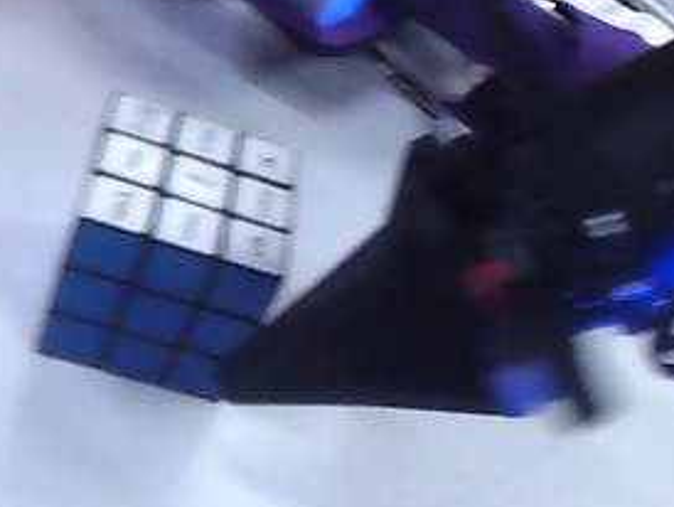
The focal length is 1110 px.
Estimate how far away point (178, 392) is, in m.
0.329
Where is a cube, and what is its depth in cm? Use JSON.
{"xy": [175, 252], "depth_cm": 28.9}
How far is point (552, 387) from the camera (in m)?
0.238
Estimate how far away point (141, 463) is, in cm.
30.8
